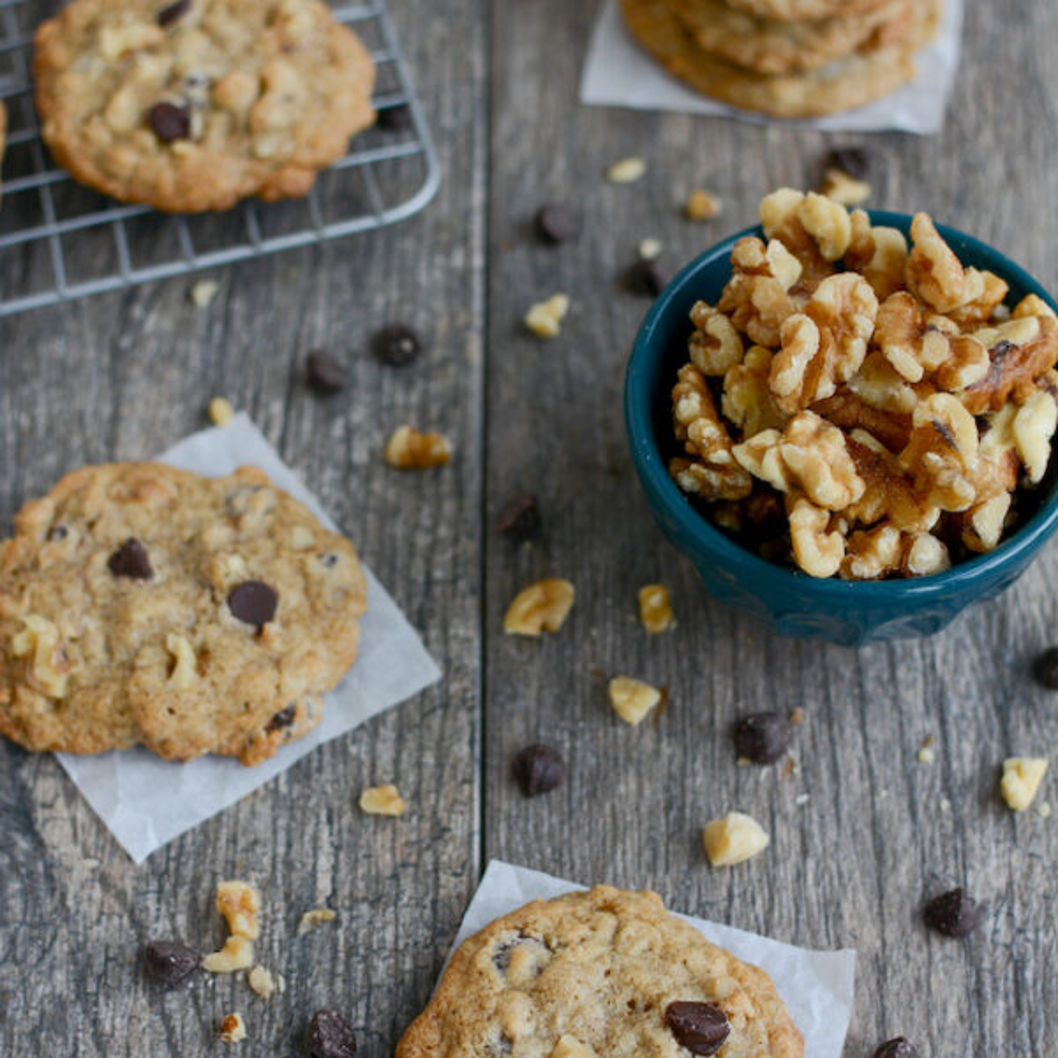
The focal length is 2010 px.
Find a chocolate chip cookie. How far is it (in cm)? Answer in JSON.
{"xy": [602, 988], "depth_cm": 37.2}
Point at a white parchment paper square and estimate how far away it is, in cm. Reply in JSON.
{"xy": [223, 782], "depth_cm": 40.9}
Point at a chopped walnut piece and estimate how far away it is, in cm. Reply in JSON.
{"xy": [824, 342], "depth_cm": 36.0}
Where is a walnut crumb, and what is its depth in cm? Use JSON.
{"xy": [540, 607], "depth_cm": 42.4}
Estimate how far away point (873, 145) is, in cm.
47.6
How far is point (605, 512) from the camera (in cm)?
43.7
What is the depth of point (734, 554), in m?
0.369
